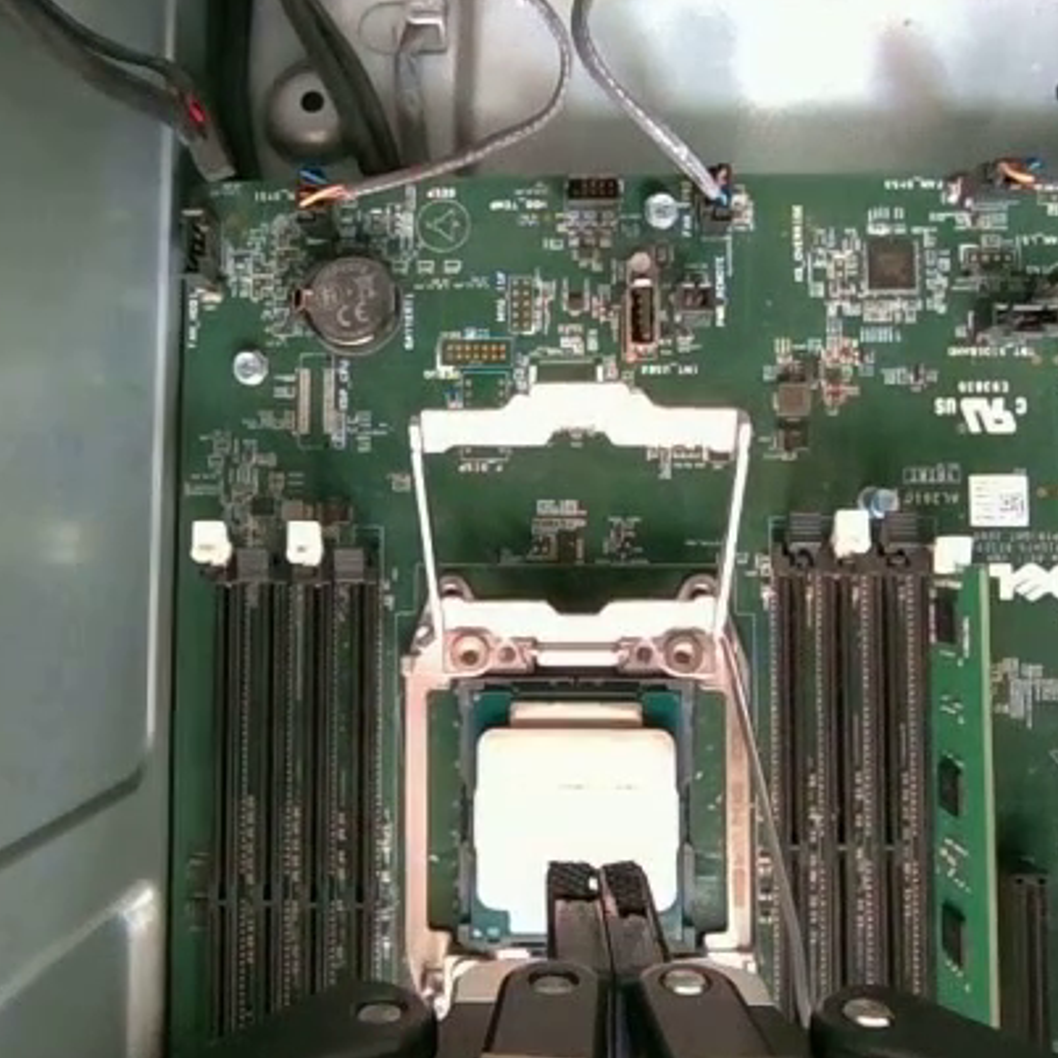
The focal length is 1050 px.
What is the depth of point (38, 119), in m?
0.182
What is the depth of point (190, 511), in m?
0.238
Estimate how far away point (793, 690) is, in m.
0.226
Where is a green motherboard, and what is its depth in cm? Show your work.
Position in the image: (996, 398)
Opposite edges: (769, 177), (769, 982)
Size in pixels = 982 - 177 = 805 px
True size ~ 17.9 cm
Distance from the camera = focal length * true size / size in pixels = 1050 * 17.9 / 805 = 23.3 cm
